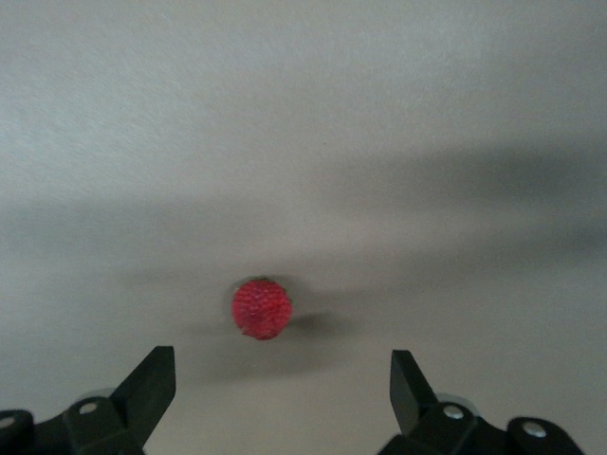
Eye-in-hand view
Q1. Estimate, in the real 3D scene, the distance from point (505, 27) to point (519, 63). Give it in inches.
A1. ~0.7 inches.

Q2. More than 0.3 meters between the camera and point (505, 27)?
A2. No.

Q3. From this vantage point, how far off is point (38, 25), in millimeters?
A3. ~173 millimeters.

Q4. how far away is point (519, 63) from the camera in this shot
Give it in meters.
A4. ~0.183 meters.

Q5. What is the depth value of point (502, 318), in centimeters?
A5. ~21.3 centimeters.

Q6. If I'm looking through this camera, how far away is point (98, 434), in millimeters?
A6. ~90 millimeters.

